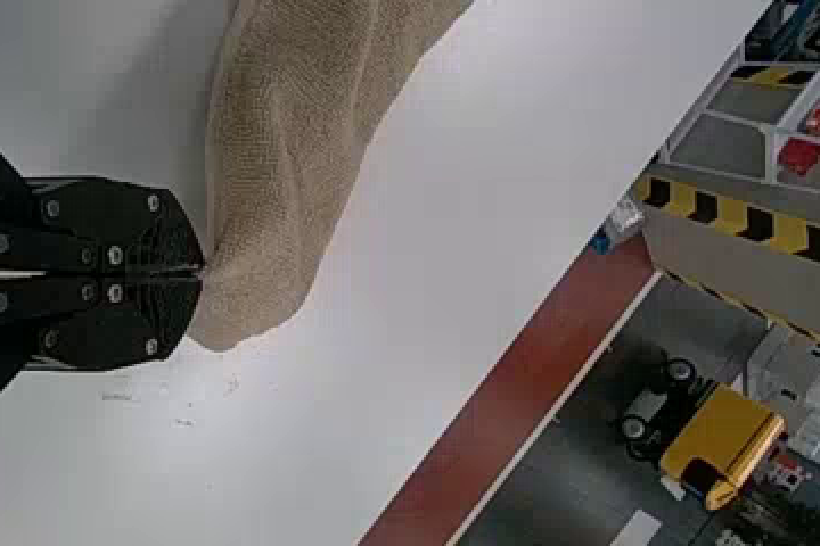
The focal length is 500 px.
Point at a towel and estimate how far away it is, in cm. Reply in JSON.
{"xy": [322, 55], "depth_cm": 23.0}
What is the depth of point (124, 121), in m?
0.215
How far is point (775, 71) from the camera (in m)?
2.002
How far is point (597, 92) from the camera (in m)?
0.401
